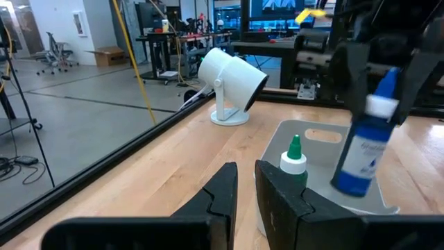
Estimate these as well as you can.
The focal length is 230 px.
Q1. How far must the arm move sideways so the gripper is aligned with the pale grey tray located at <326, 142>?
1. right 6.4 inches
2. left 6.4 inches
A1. 1

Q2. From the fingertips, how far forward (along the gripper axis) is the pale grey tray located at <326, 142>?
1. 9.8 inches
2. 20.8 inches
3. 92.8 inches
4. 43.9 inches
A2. 1

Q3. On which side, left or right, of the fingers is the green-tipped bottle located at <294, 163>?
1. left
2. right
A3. 2

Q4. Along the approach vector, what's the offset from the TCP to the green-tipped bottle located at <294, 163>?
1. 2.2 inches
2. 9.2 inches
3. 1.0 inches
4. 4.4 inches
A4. 4

